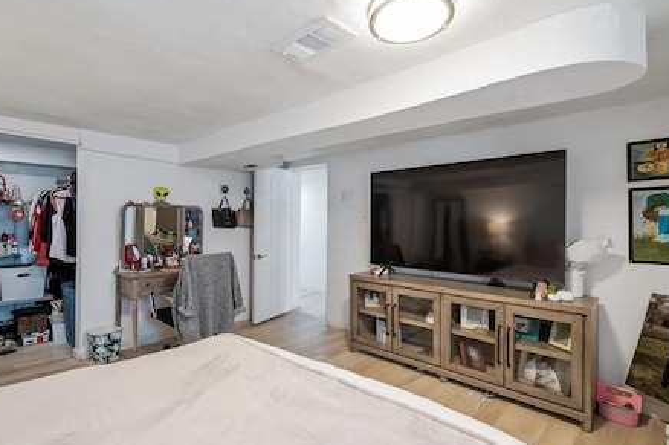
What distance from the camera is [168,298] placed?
3624mm

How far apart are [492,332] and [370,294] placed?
1153mm

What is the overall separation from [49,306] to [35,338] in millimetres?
342

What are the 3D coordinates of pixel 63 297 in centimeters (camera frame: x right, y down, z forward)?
(-302, 82, 381)

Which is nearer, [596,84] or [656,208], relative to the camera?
[596,84]

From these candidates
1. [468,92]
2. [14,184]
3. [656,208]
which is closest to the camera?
[468,92]

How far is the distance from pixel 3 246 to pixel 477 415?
4729 mm

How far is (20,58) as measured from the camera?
5.77 ft

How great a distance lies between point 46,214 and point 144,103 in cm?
222

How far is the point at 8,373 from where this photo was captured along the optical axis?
2.98 metres

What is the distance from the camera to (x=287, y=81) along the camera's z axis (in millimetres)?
2122

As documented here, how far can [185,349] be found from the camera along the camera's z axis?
188 centimetres

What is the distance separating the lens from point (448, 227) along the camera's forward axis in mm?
3203

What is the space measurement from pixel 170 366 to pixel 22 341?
3239 mm

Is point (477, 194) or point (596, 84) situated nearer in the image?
point (596, 84)

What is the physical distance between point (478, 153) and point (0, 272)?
4.92 metres

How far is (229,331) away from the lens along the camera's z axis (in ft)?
11.6

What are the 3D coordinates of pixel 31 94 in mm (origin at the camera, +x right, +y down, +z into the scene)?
(-2077, -880, 2270)

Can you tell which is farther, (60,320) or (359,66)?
(60,320)

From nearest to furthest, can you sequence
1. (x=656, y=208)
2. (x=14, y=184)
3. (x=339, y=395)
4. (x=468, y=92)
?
(x=339, y=395), (x=468, y=92), (x=656, y=208), (x=14, y=184)

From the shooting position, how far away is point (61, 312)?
3.83 meters

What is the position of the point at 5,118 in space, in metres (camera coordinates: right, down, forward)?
(-2.77, -0.88, 2.79)

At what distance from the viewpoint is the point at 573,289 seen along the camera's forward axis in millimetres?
2698
